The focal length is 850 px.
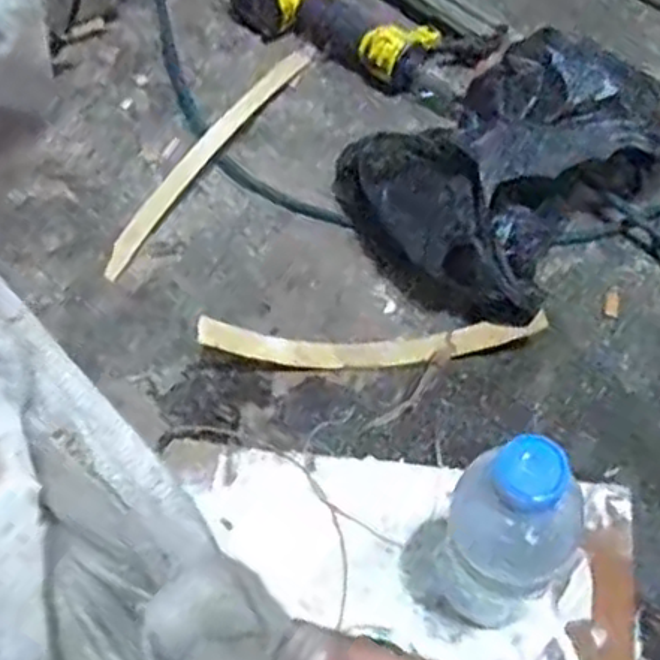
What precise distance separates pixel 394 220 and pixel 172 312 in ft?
0.64

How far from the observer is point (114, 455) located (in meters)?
0.21

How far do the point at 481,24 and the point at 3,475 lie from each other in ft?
2.47

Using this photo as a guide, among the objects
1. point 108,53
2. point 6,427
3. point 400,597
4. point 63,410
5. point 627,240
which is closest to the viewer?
point 6,427

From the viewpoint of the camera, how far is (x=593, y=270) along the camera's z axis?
0.70 meters

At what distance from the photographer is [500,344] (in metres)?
0.64

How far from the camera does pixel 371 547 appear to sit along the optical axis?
0.59m

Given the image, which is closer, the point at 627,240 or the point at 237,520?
the point at 237,520

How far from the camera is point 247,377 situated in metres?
0.67

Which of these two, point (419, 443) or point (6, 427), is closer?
point (6, 427)

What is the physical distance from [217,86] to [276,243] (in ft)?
0.68

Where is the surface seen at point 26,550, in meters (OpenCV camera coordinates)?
(-0.063, 0.045, 0.178)

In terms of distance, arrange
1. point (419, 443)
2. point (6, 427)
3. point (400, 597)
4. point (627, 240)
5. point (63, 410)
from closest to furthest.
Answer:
point (6, 427) → point (63, 410) → point (400, 597) → point (419, 443) → point (627, 240)

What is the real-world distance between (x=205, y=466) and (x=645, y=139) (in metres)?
0.41

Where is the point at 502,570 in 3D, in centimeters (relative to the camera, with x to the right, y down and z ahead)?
(8.3, 11.6, 40.6)

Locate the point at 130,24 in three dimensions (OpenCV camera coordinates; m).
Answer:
(-0.198, -0.305, 0.865)

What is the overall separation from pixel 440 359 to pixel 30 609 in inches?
19.89

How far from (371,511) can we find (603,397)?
0.20 metres

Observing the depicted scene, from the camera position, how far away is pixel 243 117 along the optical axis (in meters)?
0.78

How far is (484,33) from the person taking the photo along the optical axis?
818mm

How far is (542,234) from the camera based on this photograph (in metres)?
0.67

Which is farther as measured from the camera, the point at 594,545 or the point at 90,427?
the point at 594,545

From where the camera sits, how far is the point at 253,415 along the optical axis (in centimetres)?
64.3
